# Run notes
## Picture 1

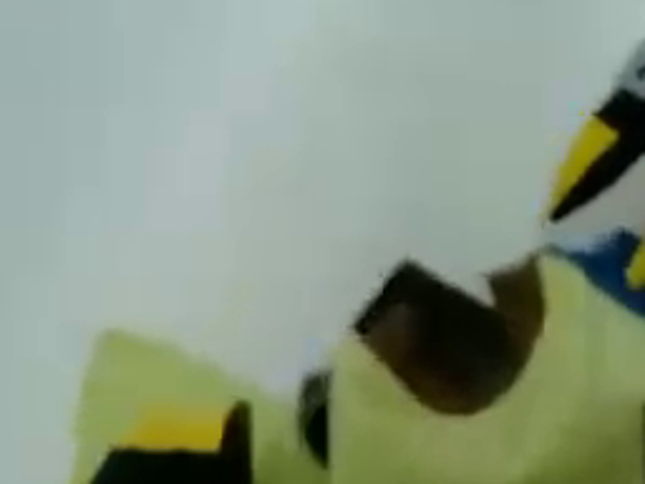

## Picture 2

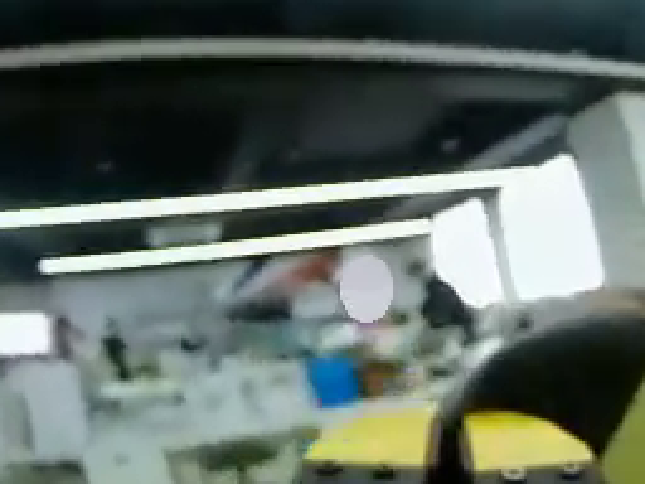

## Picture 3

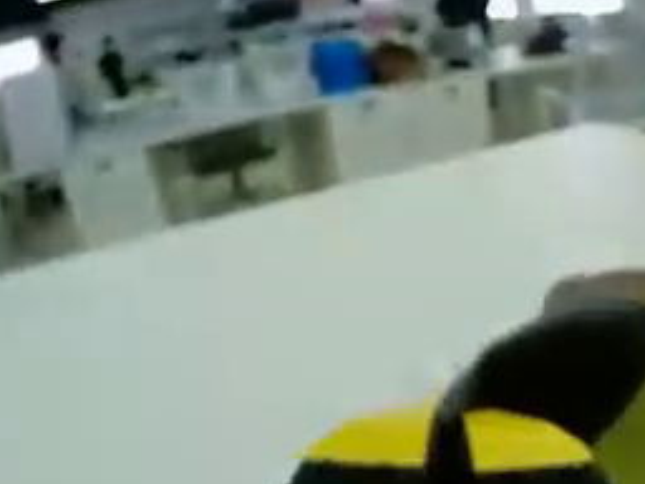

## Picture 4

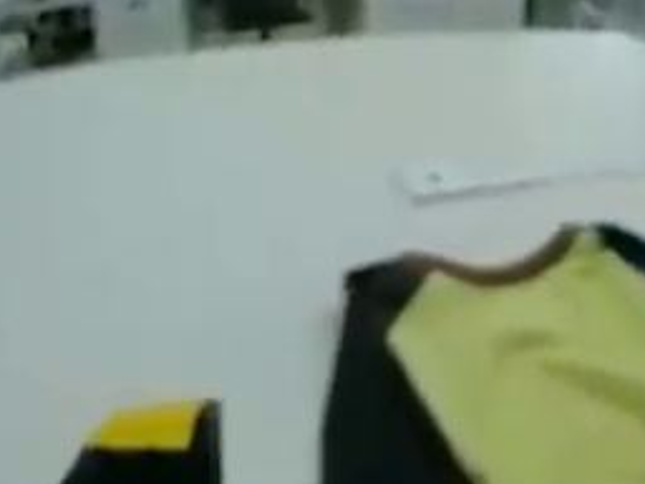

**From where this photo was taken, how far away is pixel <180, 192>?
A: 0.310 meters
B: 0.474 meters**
B

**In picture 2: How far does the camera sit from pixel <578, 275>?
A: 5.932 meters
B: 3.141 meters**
A

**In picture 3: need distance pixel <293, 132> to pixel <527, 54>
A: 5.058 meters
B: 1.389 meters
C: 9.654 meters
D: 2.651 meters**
B

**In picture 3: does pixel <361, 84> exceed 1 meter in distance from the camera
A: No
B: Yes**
B

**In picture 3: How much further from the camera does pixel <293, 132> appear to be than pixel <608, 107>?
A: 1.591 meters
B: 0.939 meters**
B

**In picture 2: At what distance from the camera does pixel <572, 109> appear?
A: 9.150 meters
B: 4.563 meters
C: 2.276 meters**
B

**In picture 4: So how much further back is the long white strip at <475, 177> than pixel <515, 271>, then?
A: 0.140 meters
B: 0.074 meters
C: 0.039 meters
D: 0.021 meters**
A

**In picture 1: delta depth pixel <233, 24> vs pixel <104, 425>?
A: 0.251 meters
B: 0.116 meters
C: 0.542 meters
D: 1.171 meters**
B

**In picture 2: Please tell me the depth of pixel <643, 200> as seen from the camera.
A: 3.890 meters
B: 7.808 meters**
A

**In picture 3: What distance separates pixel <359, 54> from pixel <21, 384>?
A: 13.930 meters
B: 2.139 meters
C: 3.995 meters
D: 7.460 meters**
B

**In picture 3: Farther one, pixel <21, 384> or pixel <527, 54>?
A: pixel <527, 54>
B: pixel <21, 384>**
A

